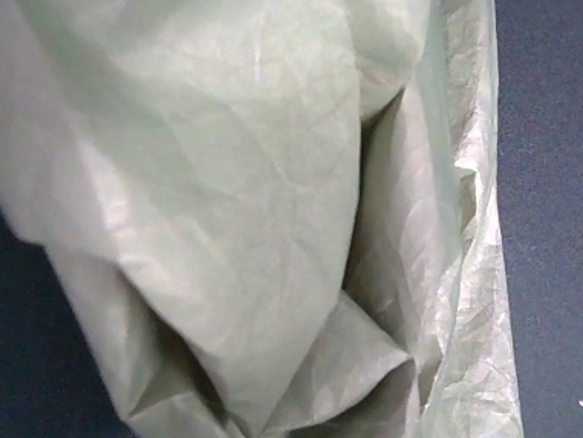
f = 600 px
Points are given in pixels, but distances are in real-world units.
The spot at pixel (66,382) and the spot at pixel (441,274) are 3.0 in apart.
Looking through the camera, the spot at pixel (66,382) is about 4.3 in away.
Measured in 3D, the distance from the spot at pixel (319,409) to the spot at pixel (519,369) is 3.8 in.
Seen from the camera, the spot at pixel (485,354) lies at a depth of 4.6 in.
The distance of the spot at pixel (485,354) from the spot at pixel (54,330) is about 3.2 in.
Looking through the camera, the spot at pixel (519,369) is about 5.6 in away.
